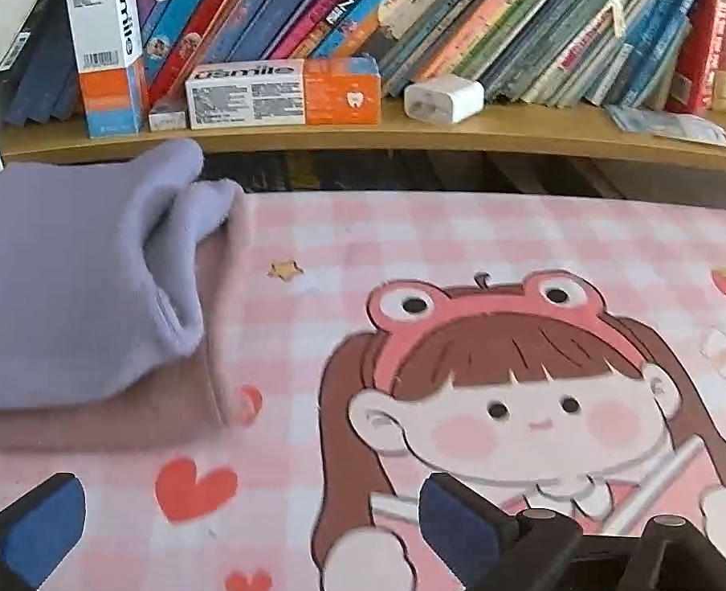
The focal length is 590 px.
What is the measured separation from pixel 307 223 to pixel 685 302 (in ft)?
0.839

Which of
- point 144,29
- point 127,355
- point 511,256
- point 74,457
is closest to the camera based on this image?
point 127,355

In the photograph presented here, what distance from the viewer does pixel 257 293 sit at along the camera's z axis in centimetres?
34.0

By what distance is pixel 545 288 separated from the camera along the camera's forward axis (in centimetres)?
34.9

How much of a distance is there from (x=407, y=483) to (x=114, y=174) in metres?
0.259

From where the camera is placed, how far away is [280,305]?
0.330m

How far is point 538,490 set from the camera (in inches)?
9.22

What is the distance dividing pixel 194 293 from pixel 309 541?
0.347ft

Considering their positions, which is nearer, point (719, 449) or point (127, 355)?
point (127, 355)

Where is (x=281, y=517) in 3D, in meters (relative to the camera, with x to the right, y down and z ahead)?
(-0.030, 0.086, 0.221)

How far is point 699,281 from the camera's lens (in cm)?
36.4

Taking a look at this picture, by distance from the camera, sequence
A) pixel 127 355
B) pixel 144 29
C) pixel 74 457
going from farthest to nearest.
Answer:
pixel 144 29, pixel 74 457, pixel 127 355

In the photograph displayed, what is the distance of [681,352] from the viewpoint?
1.002 feet

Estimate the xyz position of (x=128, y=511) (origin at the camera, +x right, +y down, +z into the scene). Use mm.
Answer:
(-93, 87, 217)

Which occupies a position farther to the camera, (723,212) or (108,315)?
(723,212)

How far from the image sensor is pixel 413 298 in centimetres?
33.8

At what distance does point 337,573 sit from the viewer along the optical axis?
0.661 ft

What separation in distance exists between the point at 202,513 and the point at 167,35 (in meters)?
0.393

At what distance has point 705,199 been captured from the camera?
0.522 meters

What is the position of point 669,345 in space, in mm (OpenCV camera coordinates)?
(177, 25, 311)

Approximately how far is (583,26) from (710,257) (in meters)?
0.219

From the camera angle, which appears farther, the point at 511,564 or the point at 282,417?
the point at 282,417

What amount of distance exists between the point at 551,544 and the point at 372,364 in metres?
0.214
